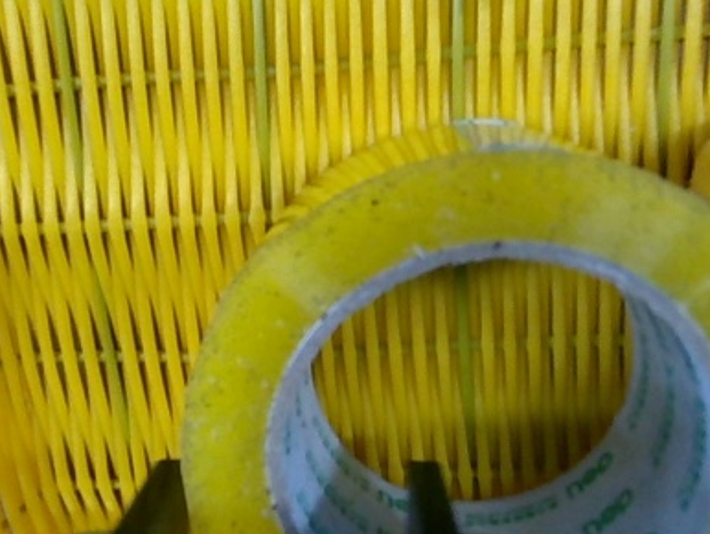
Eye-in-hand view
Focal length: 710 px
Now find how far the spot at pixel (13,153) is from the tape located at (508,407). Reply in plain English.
As the crow flies, the tape located at (508,407) to the spot at pixel (13,153) is 135mm.
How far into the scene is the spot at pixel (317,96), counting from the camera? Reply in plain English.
The depth at the spot at pixel (317,96) is 161mm.
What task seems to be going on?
The gripper seems to be picking up or placing a roll of tape.
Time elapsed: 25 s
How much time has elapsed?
25 seconds
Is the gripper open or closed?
The gripper looks open, with a gap between its two dark tips.
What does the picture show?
A roll of yellowish tape with a pale printed core sits close to the camera against a yellow woven surface, with two dark gripper tips at the bottom edge.
